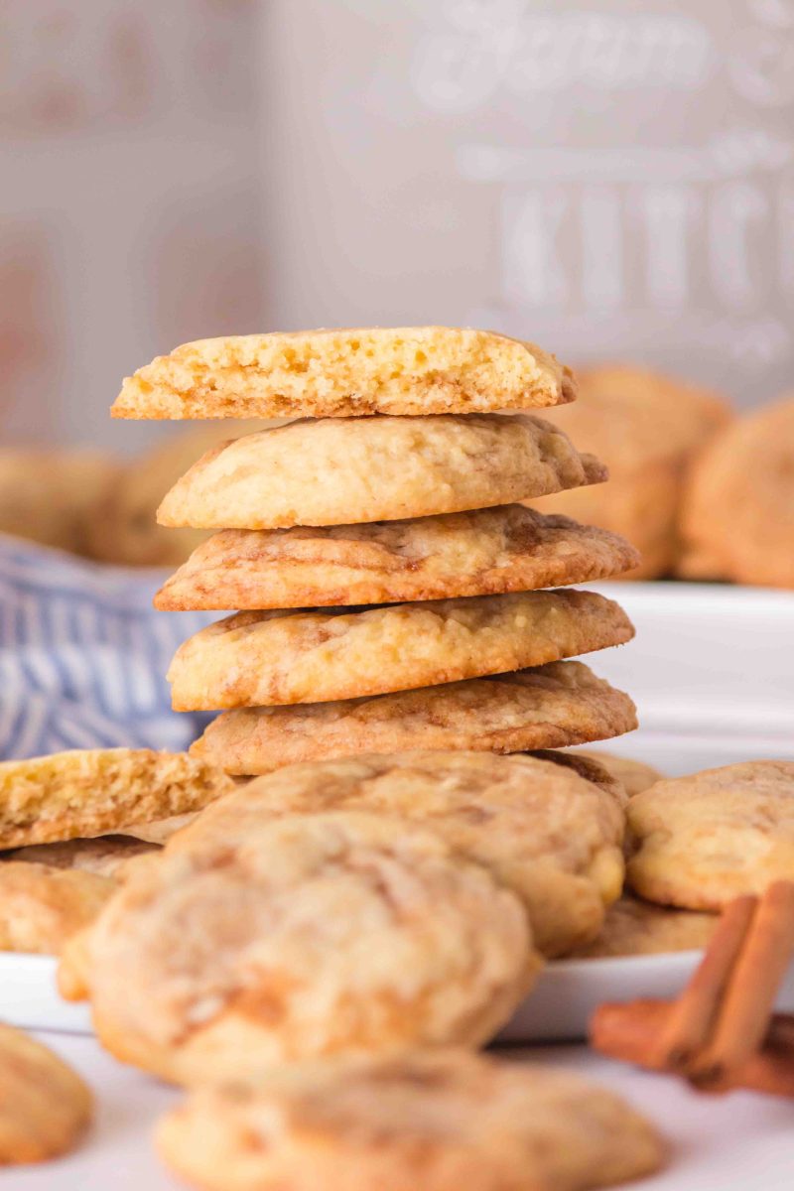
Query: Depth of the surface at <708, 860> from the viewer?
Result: around 0.282 m
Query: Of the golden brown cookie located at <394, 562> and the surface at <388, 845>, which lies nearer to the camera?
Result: the surface at <388, 845>
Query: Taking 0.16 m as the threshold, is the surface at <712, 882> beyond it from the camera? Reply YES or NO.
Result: YES
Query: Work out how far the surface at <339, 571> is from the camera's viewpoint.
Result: around 0.320 m
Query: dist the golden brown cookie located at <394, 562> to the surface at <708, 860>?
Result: around 0.068 m
